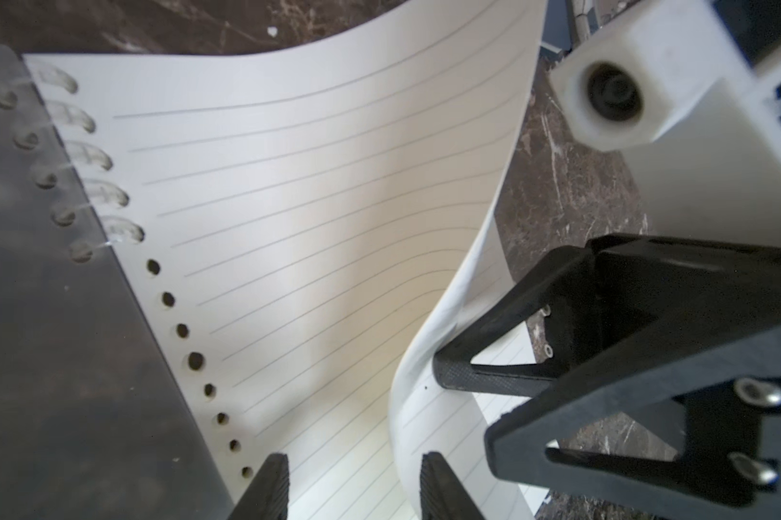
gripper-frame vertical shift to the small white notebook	6.8 cm up.
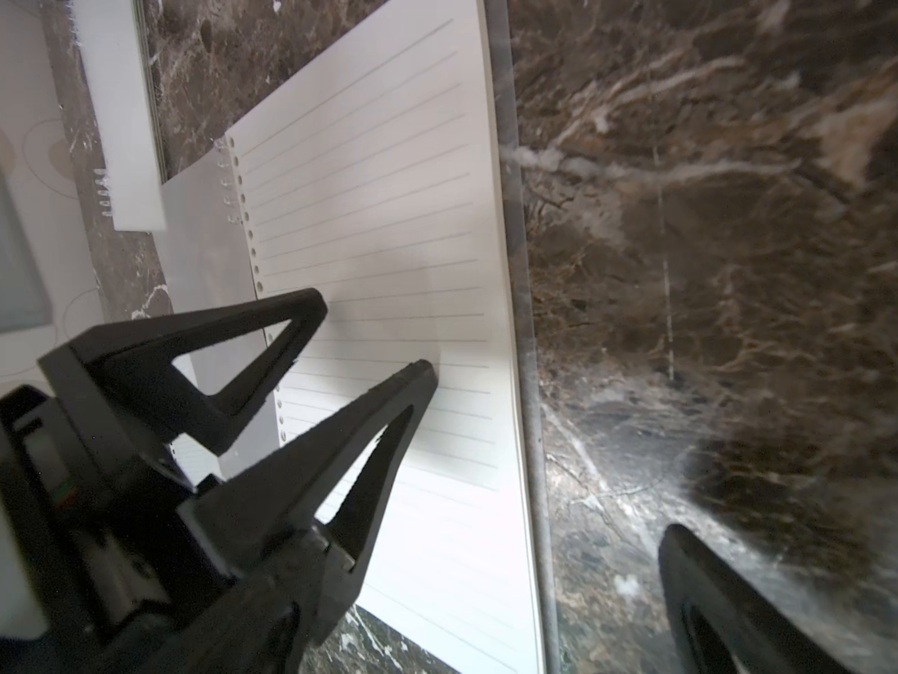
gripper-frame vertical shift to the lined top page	8.0 cm up.
